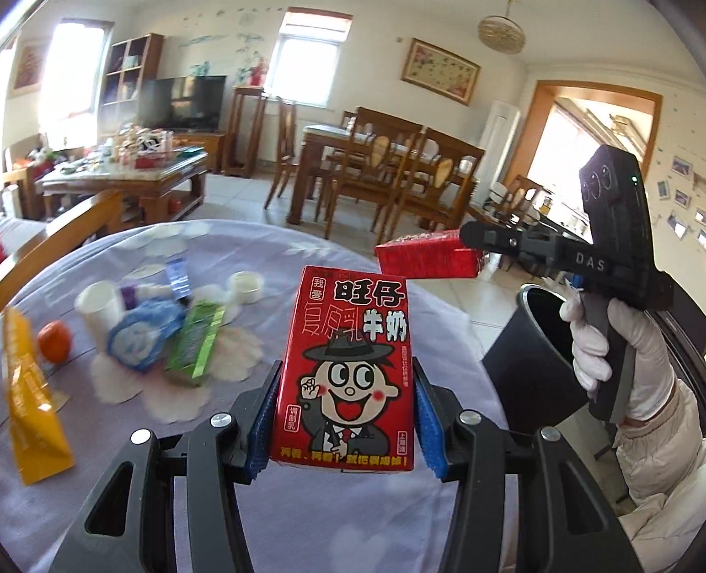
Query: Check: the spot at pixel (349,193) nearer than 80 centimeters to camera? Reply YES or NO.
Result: NO
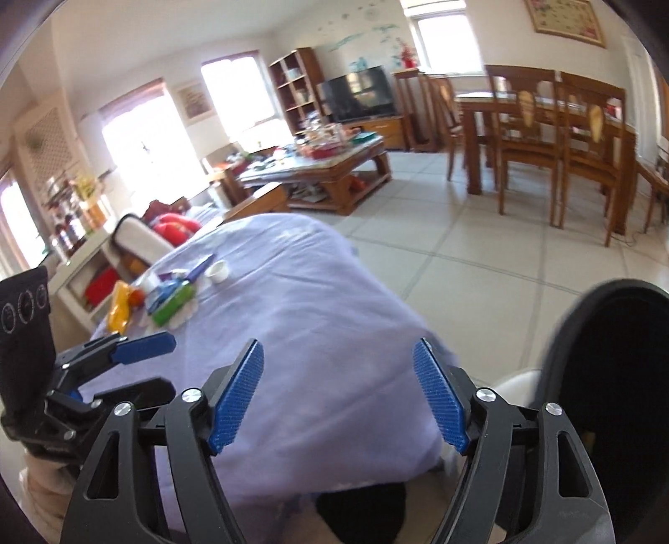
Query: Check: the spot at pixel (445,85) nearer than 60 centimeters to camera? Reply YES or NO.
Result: NO
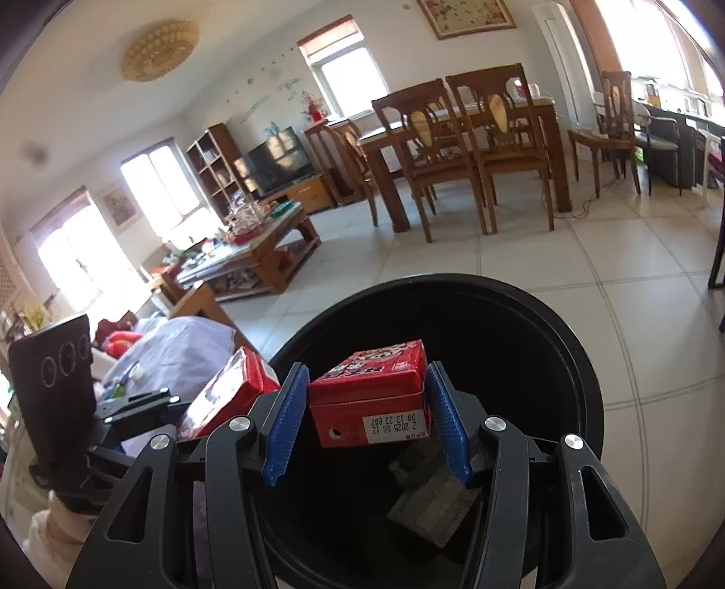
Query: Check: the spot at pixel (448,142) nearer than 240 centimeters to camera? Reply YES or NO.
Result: YES
